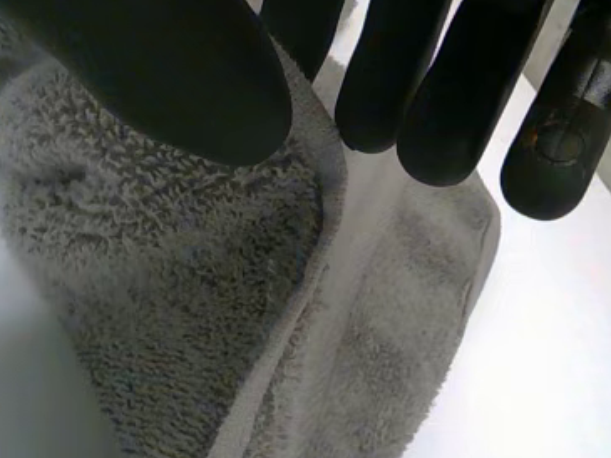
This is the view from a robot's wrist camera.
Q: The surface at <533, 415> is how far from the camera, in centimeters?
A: 36.7 centimeters.
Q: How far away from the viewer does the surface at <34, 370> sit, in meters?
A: 0.216 meters.
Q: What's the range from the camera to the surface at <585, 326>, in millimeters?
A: 460 millimeters.
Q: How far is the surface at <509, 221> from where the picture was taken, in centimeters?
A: 47.7 centimeters.
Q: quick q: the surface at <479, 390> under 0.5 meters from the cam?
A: Yes.
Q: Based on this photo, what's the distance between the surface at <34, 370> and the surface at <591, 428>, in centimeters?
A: 32.6 centimeters.
